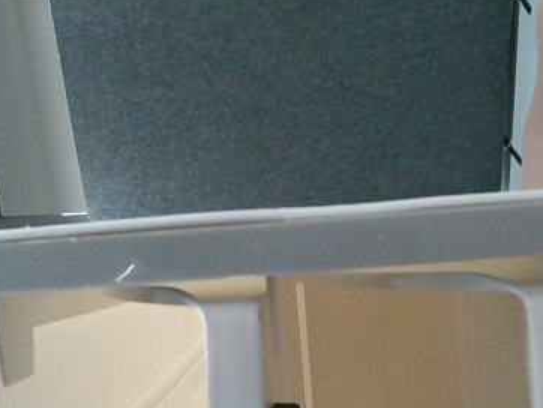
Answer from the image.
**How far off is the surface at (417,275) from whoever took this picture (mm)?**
130

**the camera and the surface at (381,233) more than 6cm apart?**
yes

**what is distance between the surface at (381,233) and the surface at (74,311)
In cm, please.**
10.8

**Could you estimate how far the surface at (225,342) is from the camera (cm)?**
11.7

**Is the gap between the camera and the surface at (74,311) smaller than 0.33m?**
yes

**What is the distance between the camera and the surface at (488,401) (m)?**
0.159

